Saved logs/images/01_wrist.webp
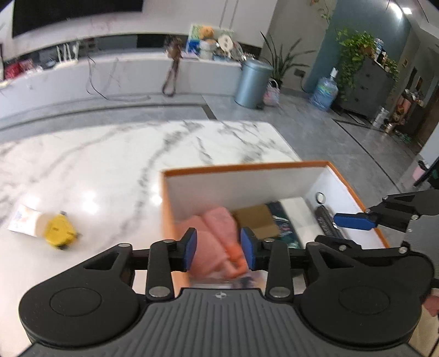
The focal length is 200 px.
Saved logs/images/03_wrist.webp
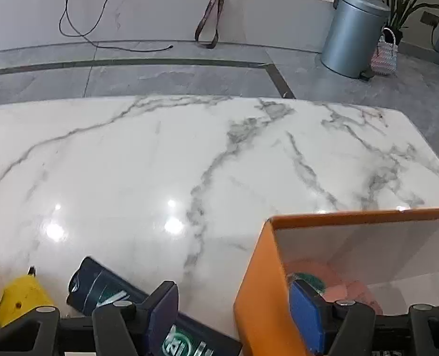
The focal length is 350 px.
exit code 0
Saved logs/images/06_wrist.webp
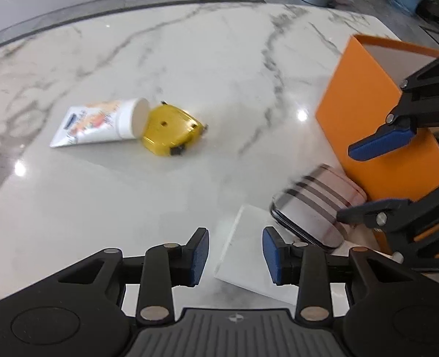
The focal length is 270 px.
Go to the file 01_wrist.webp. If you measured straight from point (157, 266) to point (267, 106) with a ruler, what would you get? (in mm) 1944 millimetres
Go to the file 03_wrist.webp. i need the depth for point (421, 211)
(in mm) 222 millimetres
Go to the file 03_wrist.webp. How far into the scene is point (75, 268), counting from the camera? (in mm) 280 millimetres
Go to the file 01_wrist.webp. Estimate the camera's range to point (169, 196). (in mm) 260 millimetres
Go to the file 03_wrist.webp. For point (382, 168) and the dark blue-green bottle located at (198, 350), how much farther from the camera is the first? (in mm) 226 millimetres
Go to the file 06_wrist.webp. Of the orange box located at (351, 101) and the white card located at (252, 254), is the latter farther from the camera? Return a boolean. false
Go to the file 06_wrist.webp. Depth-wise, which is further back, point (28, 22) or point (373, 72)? point (28, 22)
